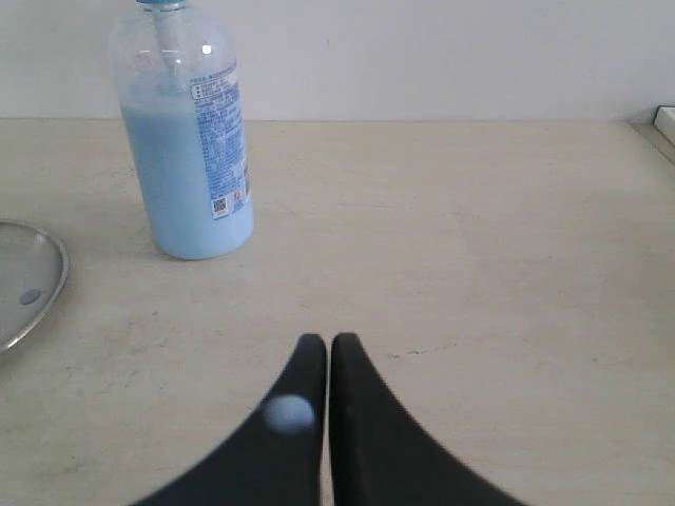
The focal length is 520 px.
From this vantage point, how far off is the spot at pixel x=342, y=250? Approx. 435 millimeters
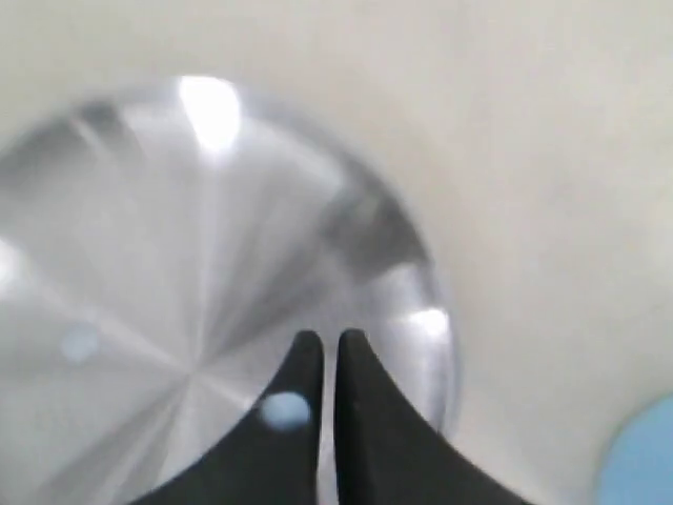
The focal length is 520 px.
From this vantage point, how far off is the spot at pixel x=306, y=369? Approx. 96 millimeters
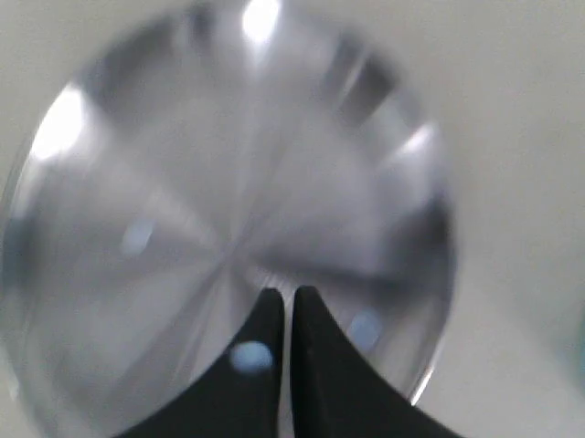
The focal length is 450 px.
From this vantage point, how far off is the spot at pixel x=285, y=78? Approx. 201 millimeters
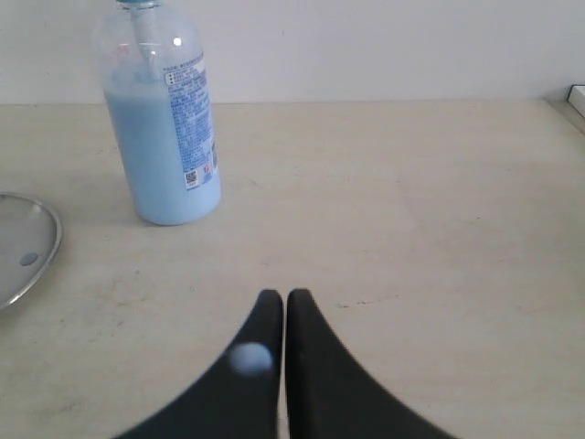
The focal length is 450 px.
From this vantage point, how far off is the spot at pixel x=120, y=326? Approx. 332 millimeters
